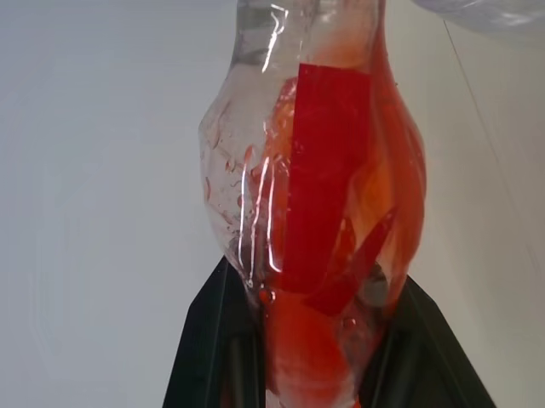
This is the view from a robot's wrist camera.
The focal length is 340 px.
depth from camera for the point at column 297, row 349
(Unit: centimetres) 6.4cm or so.
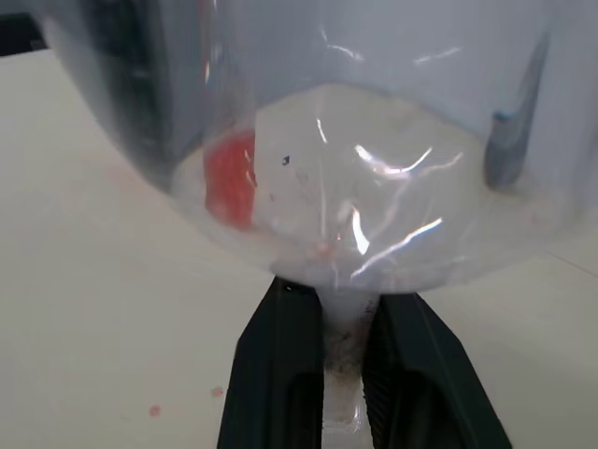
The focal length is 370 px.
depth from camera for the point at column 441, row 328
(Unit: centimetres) 6.7cm or so.
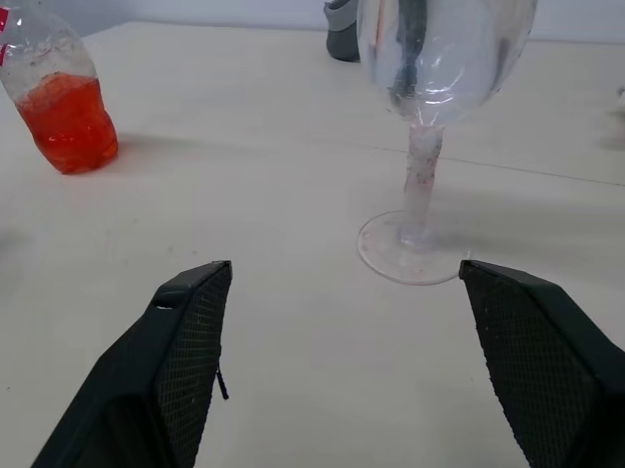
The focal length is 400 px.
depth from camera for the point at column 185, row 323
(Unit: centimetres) 7.0cm or so.
